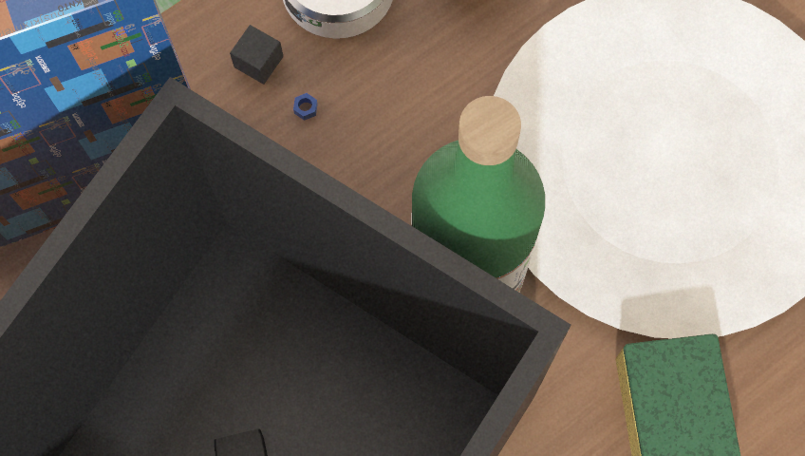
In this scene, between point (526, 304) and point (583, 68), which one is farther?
point (583, 68)

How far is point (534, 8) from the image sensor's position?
994 millimetres

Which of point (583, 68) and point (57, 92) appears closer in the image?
point (57, 92)

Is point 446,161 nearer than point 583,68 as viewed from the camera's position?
Yes

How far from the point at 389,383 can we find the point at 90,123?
266 mm

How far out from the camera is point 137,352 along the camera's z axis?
915 mm

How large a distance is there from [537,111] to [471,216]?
10.42 inches

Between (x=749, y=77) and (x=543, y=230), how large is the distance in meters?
0.194

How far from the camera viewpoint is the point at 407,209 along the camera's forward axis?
3.109 feet

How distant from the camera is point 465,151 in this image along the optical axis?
2.140 feet

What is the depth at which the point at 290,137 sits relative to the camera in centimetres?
96.4

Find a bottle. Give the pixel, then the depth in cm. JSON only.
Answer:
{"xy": [483, 193], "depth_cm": 69.4}

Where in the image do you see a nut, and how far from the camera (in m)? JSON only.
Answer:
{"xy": [302, 100], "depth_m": 0.967}

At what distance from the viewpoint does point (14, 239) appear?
0.937 meters

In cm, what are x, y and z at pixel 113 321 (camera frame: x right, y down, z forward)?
(-18.3, 5.9, 84.2)

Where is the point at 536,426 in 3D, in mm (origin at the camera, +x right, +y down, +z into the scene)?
(91, 134, 901)

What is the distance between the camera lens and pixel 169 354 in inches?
35.99

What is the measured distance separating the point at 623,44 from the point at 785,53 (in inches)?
4.63

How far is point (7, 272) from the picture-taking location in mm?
935
